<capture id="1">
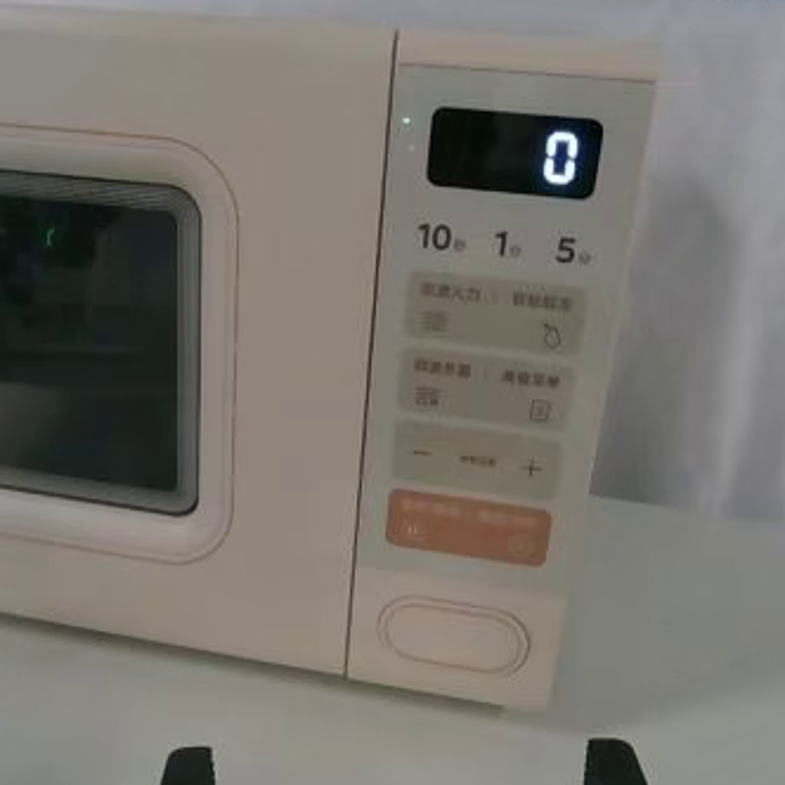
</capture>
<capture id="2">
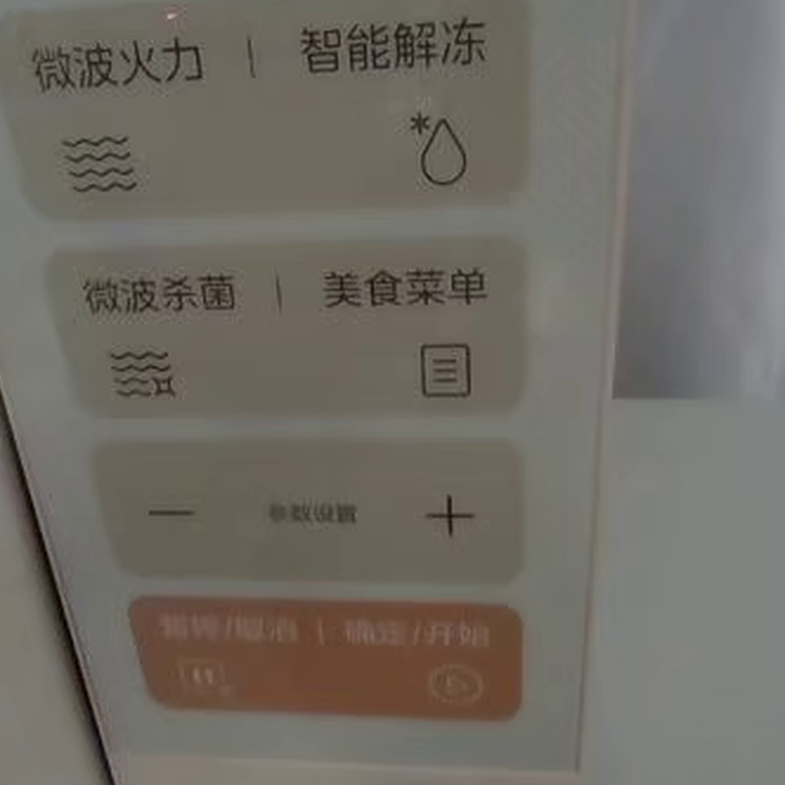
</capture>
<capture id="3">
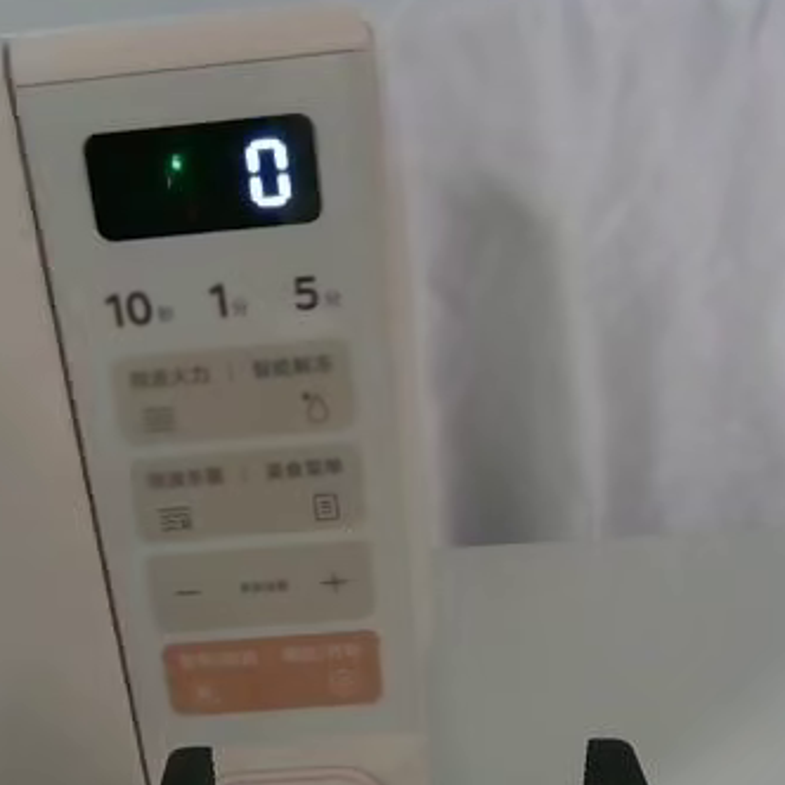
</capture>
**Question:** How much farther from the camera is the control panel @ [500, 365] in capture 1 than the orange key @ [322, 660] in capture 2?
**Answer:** 0.174 meters

